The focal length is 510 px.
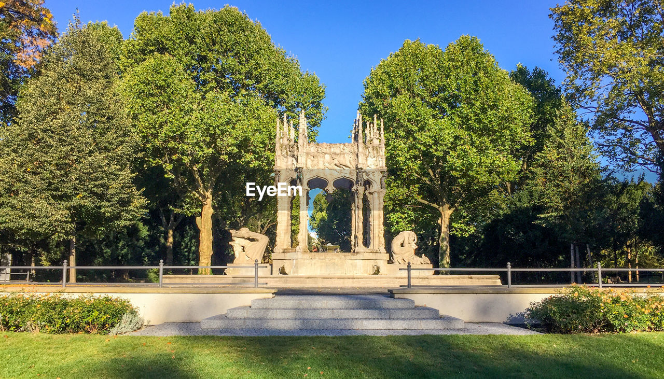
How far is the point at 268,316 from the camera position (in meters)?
16.2

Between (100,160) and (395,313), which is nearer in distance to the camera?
(395,313)

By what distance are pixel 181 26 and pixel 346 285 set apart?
82.8 feet

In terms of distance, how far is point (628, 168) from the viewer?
116 ft

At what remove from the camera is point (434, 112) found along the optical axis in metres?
39.3

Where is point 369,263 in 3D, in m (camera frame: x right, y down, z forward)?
(2.13, 4.16, 28.58)

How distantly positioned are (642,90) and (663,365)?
23.7 m

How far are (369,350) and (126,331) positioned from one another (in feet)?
26.1

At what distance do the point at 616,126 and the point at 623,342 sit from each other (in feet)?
83.9

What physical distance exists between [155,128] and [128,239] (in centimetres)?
1939

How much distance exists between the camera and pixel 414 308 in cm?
1666

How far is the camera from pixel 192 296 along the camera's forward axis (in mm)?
17719

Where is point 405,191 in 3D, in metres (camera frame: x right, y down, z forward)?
(5.82, 0.12, 40.12)

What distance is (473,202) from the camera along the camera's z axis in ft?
138

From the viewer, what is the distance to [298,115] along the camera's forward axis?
41188 millimetres

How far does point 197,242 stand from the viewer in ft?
200

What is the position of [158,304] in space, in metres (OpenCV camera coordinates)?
(-6.06, 4.03, 17.70)

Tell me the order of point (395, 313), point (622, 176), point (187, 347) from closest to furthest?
point (187, 347) → point (395, 313) → point (622, 176)

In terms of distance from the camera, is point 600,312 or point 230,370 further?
point 600,312

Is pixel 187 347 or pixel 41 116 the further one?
pixel 41 116

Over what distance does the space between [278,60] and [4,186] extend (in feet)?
72.2

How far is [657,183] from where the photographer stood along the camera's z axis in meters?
35.5

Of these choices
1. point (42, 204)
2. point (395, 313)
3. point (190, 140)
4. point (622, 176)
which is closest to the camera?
point (395, 313)
